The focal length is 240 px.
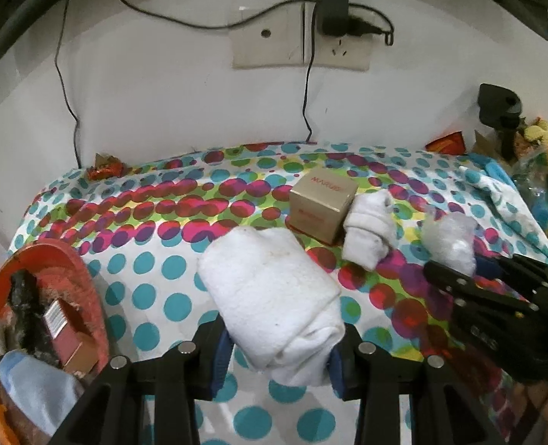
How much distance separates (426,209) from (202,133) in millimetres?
303

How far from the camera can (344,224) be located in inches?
7.19

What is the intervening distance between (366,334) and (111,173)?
0.387 meters

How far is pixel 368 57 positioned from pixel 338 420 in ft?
1.195

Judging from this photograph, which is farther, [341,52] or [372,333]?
[341,52]

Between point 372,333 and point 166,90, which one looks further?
point 166,90

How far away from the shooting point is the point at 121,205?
0.828ft

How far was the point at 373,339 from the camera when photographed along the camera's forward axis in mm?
142

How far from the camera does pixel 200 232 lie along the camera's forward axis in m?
0.216

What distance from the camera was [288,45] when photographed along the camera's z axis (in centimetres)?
21.9

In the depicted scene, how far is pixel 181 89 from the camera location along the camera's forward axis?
251 millimetres

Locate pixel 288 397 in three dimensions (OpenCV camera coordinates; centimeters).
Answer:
(0.9, 11.0, 12.0)

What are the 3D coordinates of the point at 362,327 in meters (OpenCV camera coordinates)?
(0.064, 0.075, 0.150)

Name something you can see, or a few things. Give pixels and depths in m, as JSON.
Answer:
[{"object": "red wrapper", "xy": [104, 170], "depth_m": 0.293}, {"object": "rolled white sock", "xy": [369, 230], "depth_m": 0.168}, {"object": "small beige box", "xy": [323, 209], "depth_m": 0.179}, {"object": "red basket", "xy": [88, 282], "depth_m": 0.136}, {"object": "folded white towel", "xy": [269, 293], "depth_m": 0.087}]

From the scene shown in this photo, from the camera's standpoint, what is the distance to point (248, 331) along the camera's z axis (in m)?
0.084

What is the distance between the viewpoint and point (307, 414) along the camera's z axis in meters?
0.110

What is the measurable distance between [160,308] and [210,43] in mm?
284

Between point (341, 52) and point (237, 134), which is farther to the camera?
point (237, 134)
